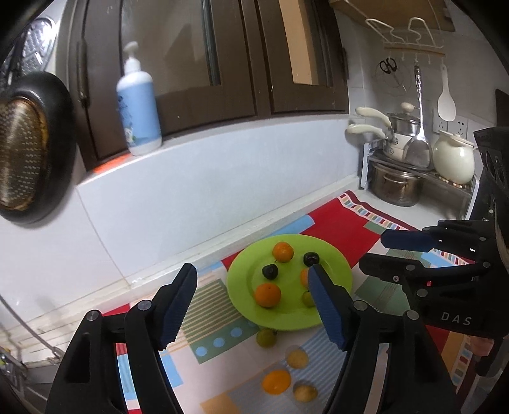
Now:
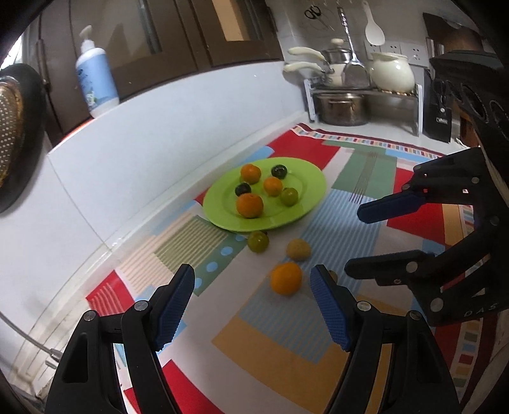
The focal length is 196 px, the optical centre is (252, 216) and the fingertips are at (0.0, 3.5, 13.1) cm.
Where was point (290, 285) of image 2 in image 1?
[279, 388]
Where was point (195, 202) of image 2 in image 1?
[222, 265]
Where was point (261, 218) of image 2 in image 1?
[275, 312]
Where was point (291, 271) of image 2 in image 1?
[283, 377]
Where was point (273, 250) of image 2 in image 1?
[277, 349]
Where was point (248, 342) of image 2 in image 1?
out of view
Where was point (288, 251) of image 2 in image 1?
[289, 356]
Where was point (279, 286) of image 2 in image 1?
[269, 389]
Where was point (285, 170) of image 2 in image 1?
[317, 259]
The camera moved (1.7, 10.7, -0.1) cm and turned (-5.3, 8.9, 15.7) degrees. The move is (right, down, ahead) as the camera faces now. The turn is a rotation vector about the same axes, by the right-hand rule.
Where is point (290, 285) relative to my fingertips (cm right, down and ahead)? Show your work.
In image 1: (279, 388)
Lens distortion: too large to triangulate
Depth by eye ≈ 18.5 cm
Right of the camera ≈ 3.9 cm
Down from the camera ≈ 6.9 cm
From the fingertips = (right, down, depth) - fingertips = (3.9, 6.9, 18.5) - (0.0, 3.5, 13.1) = (3.9, 3.4, 5.4) cm
Is that point where the fingertips would close? no
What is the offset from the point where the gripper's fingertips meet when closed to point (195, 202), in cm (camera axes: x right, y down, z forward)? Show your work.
In image 1: (222, 265)
Lens distortion: small
Corrected for the turn = (222, 265) rotated by (5.3, -8.9, -15.7) degrees = (203, 258)
Parallax in y = 258 - 202 = 56 px
Pixels from centre = 258 - 216 = 42 px
Depth = (focal length · move down - pixels from centre · move ahead) / parallax = (196 · 10.7 - 42 · (-0.1)) / 56 = (2097.2 - (-4.2)) / 56 = 2101.4 / 56 = 37.5 cm
Right of the camera ≈ -11.2 cm
Down from the camera ≈ -2.6 cm
From the fingertips = (right, down, depth) - fingertips = (-11.2, -2.6, 37.5) - (0.0, 3.5, 13.1) = (-11.2, -6.1, 24.4) cm
Is that point where the fingertips would close? no
